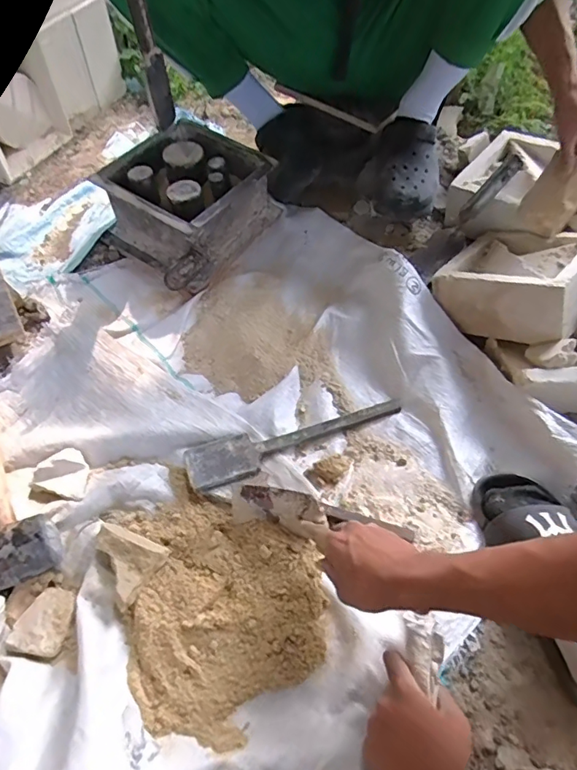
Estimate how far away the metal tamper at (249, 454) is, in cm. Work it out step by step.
Edge pixels: (187, 473), (400, 405)
True size ≈ 32.0 cm
Apparent size = √((400 - 187)² + (473 - 405)²) = 224 px
Focal length ≈ 490 px
Depth = focal length · true size / apparent size = 490 · 32.0 / 224 = 70.0 cm
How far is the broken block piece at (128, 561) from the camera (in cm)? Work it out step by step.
Edge pixels: (152, 541), (120, 609)
True size ≈ 9.2 cm
Apparent size = √((152 - 120)² + (609 - 541)²) = 75 px
Depth = focal length · true size / apparent size = 490 · 9.2 / 75 = 60.1 cm
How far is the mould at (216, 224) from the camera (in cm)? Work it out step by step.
Edge pixels: (126, 253), (241, 143)
True size ≈ 29.2 cm
Apparent size = √((241 - 126)² + (253 - 143)²) = 159 px
Depth = focal length · true size / apparent size = 490 · 29.2 / 159 = 90.0 cm
